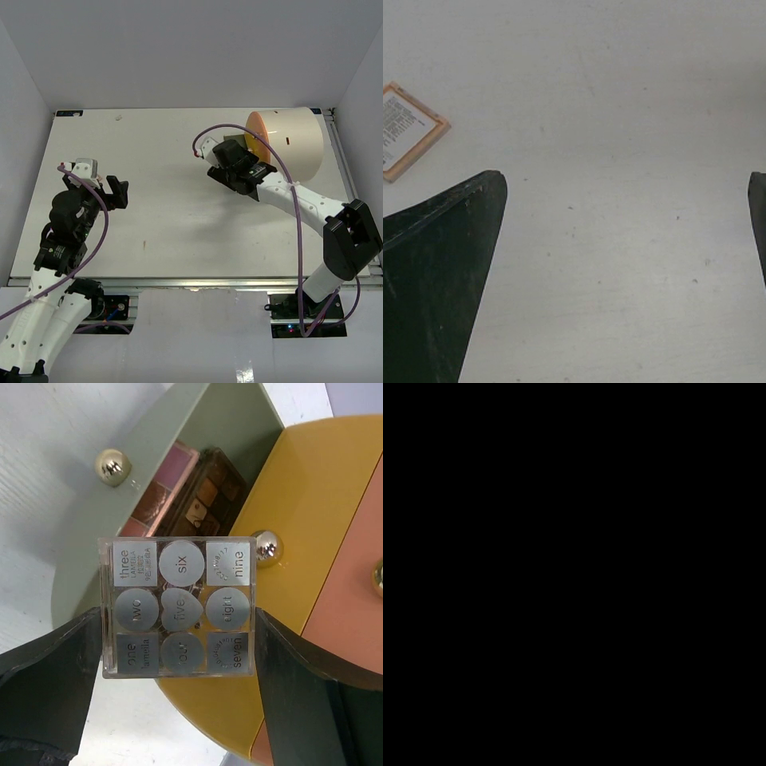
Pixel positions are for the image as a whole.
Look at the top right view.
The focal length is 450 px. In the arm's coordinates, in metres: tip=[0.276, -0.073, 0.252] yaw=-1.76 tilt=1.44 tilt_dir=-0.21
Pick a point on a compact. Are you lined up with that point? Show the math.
Compact: at (389, 131)
Going straight down, the gripper lands at: (583, 311)
Error right in the picture ≈ -0.178 m
Error up in the picture ≈ 0.137 m
Picture right, in the arm's axes = (cos(yaw), sin(yaw)) = (cos(-1.76), sin(-1.76)) = (-0.188, -0.982)
Picture up, in the arm's axes = (-sin(yaw), cos(yaw)) = (0.982, -0.188)
Move = error right × picture right + error up × picture up = -0.178 × (-0.188, -0.982) + 0.137 × (0.982, -0.188) = (0.168, 0.149) m
Target = tip + move = (0.276, -0.073) + (0.168, 0.149) = (0.444, 0.076) m
Length of the move = √(0.168² + 0.149²) = 0.225 m
Lined up (within 0.02 m)? 0.225 ≥ 0.02, so no
